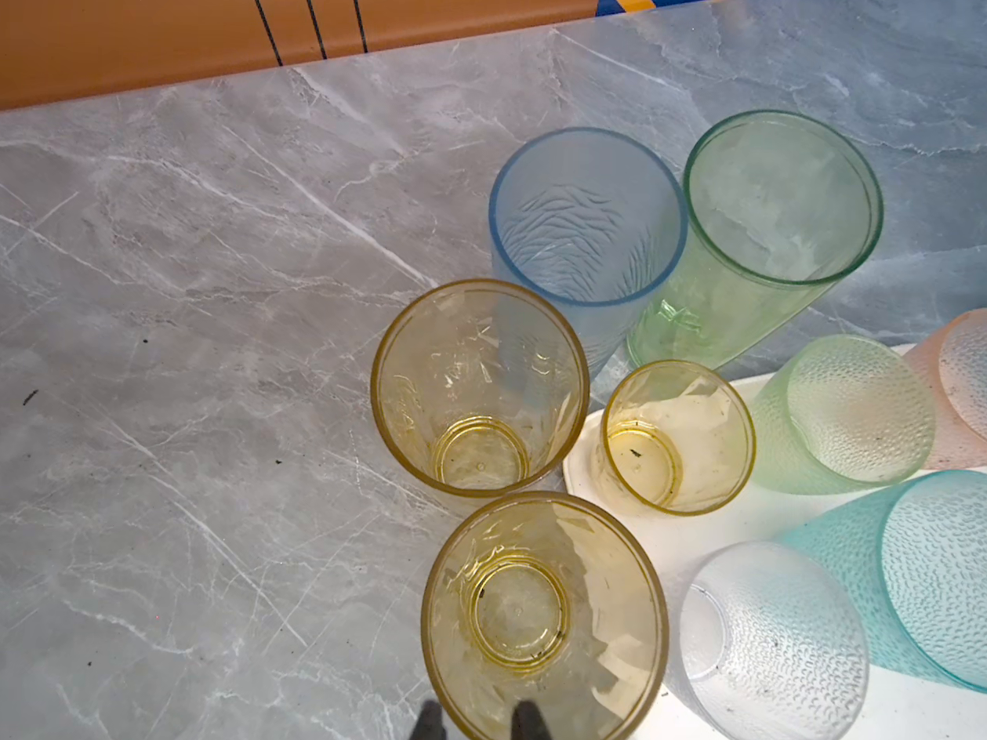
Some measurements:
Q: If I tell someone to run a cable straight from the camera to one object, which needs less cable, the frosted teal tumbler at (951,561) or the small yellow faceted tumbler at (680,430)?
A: the frosted teal tumbler
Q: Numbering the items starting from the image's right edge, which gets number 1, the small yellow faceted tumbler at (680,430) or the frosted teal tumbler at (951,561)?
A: the frosted teal tumbler
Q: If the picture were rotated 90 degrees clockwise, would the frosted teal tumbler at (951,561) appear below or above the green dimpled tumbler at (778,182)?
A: below
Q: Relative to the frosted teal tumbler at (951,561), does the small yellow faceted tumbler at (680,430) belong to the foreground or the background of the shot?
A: the background
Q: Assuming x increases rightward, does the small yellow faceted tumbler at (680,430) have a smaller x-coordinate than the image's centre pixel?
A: no
